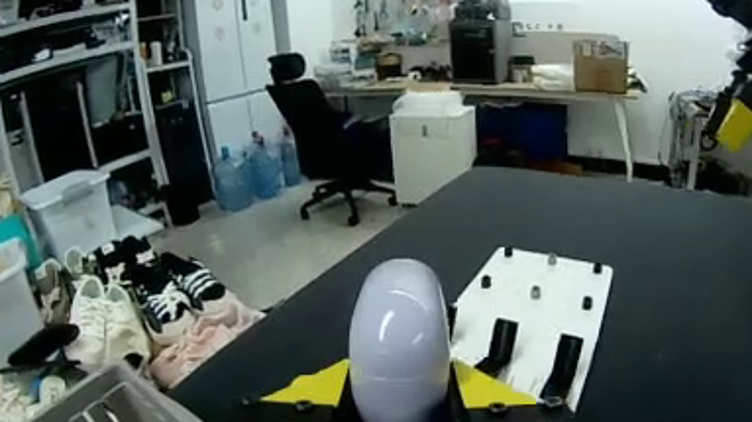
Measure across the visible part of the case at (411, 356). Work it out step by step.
Actual size ~ 2.4 cm
Edge pixels: (350, 360), (450, 354)
Size in pixels = sqrt((450 - 350)**2 + (360 - 354)**2) = 100 px
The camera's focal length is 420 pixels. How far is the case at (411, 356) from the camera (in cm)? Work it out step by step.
Distance = focal length * actual size / size in pixels = 420 * 2.4 / 100 = 10.1 cm
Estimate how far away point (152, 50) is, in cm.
254.6
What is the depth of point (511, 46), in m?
2.858
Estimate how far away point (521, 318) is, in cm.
40.7
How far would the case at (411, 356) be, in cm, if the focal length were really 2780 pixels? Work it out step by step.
Distance = focal length * actual size / size in pixels = 2780 * 2.4 / 100 = 66.7 cm
